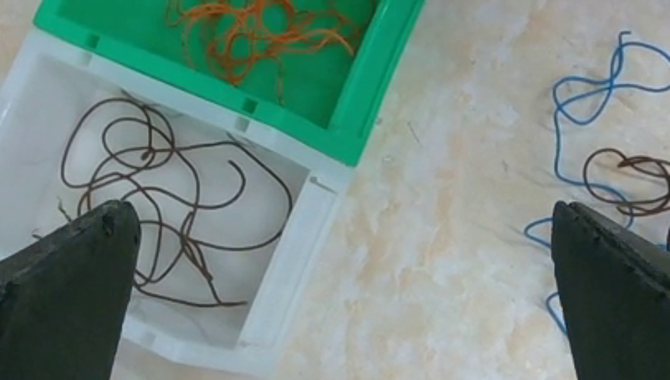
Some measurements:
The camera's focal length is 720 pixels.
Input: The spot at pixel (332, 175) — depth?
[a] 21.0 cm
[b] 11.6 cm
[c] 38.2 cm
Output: c
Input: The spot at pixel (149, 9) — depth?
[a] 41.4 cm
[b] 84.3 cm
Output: a
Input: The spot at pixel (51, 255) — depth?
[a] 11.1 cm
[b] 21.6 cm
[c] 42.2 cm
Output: a
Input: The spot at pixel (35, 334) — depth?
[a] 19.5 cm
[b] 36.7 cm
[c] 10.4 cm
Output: c
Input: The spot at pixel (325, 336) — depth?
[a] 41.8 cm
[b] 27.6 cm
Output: a
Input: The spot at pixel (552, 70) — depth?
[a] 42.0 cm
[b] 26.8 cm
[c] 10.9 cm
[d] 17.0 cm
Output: a
